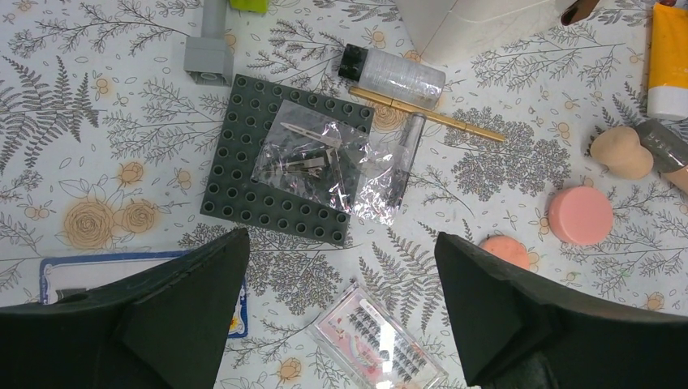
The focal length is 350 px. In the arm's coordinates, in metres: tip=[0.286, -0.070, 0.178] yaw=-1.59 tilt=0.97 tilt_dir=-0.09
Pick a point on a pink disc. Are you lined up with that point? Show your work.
Pink disc: at (581, 214)
Where the gripper would land, going straight down: (324, 237)
Error right in the picture ≈ 0.238 m
Error up in the picture ≈ 0.020 m
Picture right, in the arm's axes = (cos(yaw), sin(yaw)) = (cos(-1.59), sin(-1.59)) = (-0.019, -1.000)
Picture up, in the arm's axes = (-sin(yaw), cos(yaw)) = (1.000, -0.019)
Move = error right × picture right + error up × picture up = 0.238 × (-0.019, -1.000) + 0.020 × (1.000, -0.019) = (0.015, -0.238) m
Goal = tip + move = (0.286, -0.070) + (0.015, -0.238) = (0.301, -0.308) m
Length of the move = √(0.015² + (-0.238)²) = 0.238 m
Lined up (within 0.02 m)? 0.238 ≥ 0.02, so no
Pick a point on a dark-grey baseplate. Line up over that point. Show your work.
Dark-grey baseplate: at (239, 200)
Where the gripper would land, going straight down: (324, 237)
Error right in the picture ≈ -0.073 m
Error up in the picture ≈ 0.031 m
Picture right, in the arm's axes = (cos(yaw), sin(yaw)) = (cos(-1.59), sin(-1.59)) = (-0.019, -1.000)
Picture up, in the arm's axes = (-sin(yaw), cos(yaw)) = (1.000, -0.019)
Move = error right × picture right + error up × picture up = -0.073 × (-0.019, -1.000) + 0.031 × (1.000, -0.019) = (0.032, 0.072) m
Goal = tip + move = (0.286, -0.070) + (0.032, 0.072) = (0.318, 0.002) m
Length of the move = √(0.032² + 0.072²) = 0.079 m
Lined up before the move (within 0.02 m)? 0.079 ≥ 0.02, so no
